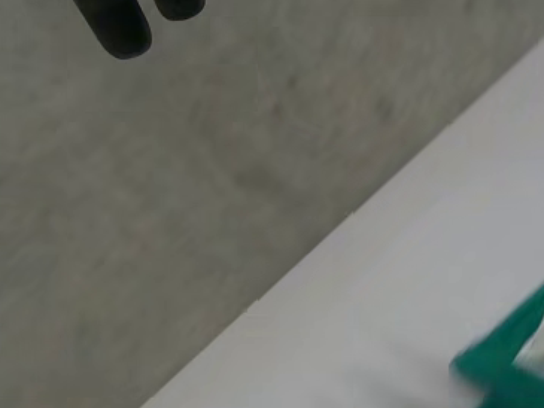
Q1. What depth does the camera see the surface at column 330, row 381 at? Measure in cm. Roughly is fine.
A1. 42 cm

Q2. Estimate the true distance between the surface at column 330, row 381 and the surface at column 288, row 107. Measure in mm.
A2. 358 mm

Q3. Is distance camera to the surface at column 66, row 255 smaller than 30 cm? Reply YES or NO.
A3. NO

